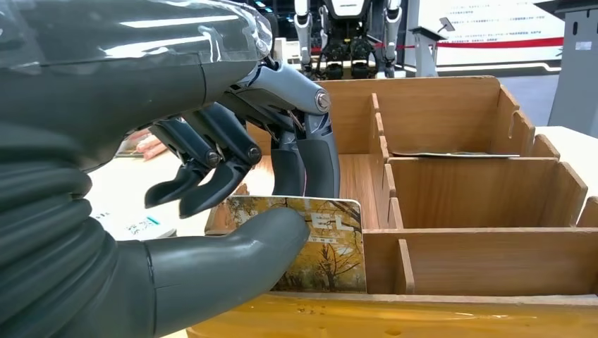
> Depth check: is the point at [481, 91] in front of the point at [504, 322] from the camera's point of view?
No.
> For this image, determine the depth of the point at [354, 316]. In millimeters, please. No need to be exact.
I'd estimate 125 millimetres.
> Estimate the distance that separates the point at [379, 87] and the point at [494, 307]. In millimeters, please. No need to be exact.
The distance is about 164 millimetres.
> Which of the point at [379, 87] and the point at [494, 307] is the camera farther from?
The point at [379, 87] is the more distant one.
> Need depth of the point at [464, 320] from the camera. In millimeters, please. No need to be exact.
Roughly 122 millimetres.
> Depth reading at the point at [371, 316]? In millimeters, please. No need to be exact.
About 124 millimetres.
